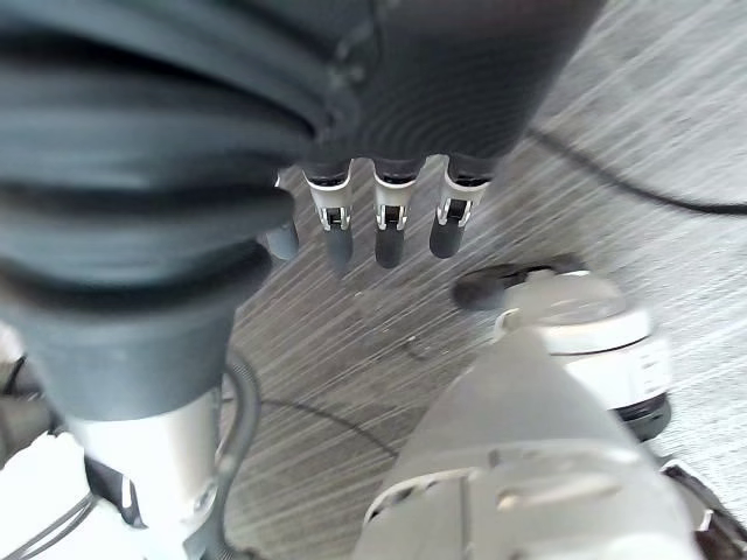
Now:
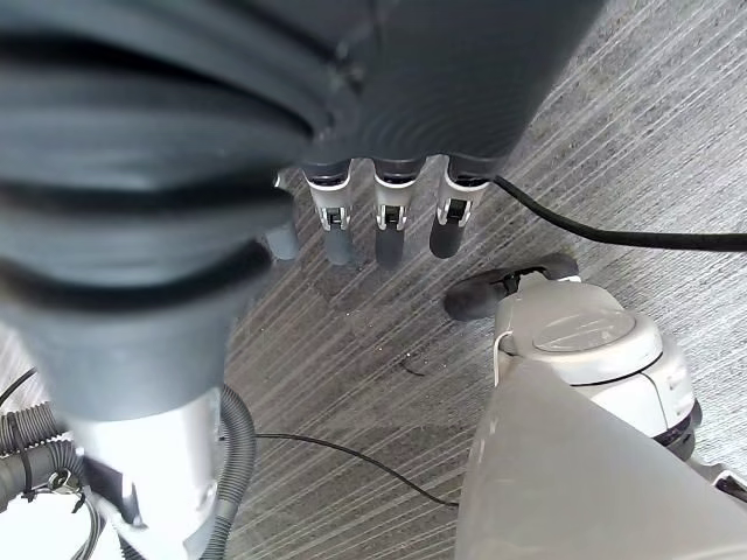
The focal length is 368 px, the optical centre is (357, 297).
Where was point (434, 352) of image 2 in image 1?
[437, 339]
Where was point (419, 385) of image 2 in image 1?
[419, 368]
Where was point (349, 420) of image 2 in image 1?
[348, 395]
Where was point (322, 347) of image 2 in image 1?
[329, 323]
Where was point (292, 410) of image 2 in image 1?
[294, 380]
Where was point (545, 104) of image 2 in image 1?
[575, 106]
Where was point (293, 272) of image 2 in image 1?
[308, 248]
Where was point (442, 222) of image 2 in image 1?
on the gripper
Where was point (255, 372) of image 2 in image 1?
[261, 341]
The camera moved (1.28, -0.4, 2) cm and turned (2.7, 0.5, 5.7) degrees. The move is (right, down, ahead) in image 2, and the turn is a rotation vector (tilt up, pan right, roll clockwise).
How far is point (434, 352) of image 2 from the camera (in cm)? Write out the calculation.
In image 1: (437, 339)
Lens distortion: small
Without the rotation = (437, 339) rotated by (-2.7, -0.5, -5.7) degrees = (439, 348)
Parallax in x = 439 - 434 = 5 px, too small to triangulate
Depth ≈ 64.2 cm
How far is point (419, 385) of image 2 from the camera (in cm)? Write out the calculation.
In image 1: (419, 368)
Lens distortion: small
Without the rotation = (419, 368) rotated by (-2.7, -0.5, -5.7) degrees = (424, 380)
Parallax in x = 424 - 419 = 5 px, too small to triangulate
Depth ≈ 66.9 cm
